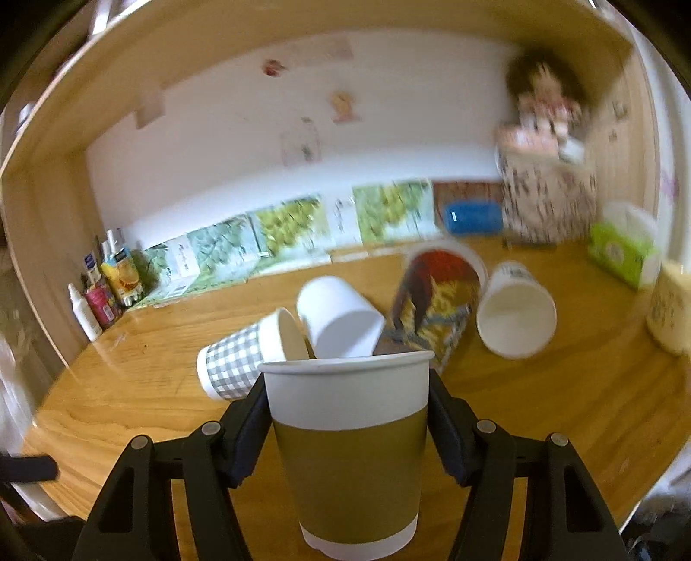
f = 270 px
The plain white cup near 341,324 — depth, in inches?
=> about 8.5 inches
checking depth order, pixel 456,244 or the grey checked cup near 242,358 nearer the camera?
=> the grey checked cup near 242,358
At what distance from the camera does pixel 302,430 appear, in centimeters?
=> about 7.8 centimeters
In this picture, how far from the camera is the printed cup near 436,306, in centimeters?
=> about 18.9 centimeters
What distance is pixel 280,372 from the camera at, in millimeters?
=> about 83 millimeters
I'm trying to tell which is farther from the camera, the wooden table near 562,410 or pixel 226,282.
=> pixel 226,282
